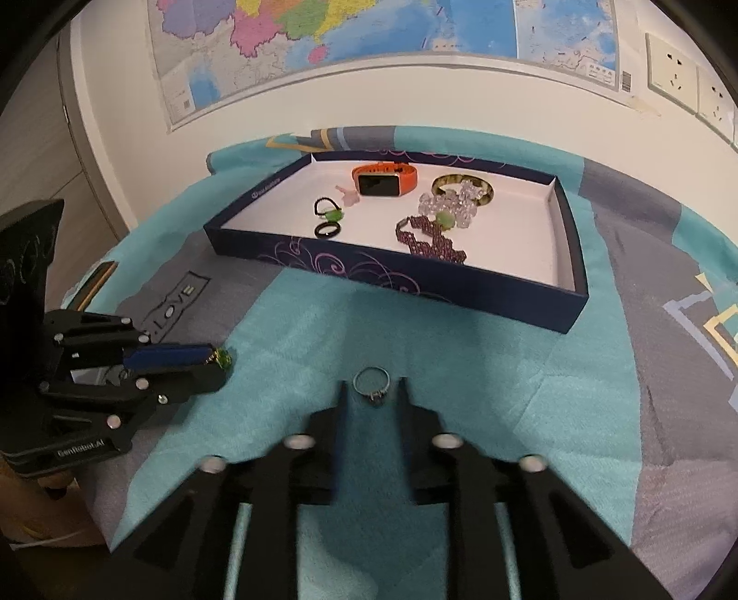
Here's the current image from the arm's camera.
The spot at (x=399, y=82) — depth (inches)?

11.0 inches.

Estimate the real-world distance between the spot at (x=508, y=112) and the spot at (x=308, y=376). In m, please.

0.369 meters.

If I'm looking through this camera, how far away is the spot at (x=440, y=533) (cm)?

8.6 centimeters.

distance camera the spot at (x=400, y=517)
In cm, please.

9.3 centimeters.

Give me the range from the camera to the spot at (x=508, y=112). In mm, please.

251 millimeters.

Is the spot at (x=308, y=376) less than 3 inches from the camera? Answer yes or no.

No.

